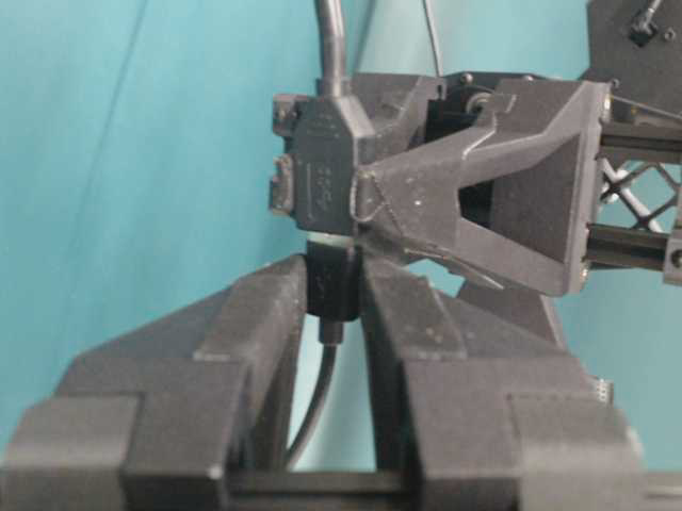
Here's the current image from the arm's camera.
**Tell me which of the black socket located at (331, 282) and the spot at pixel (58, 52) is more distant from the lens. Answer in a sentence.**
Between the black socket located at (331, 282) and the spot at pixel (58, 52), the more distant from the lens is the spot at pixel (58, 52).

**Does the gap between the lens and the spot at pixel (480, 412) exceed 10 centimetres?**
No

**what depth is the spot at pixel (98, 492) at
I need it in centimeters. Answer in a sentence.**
The estimated depth of the spot at pixel (98, 492) from the camera is 6.5 centimetres.

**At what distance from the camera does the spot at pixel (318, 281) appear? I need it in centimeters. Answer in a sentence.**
The distance between the lens and the spot at pixel (318, 281) is 16.1 centimetres.

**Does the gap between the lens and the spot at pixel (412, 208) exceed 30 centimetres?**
No

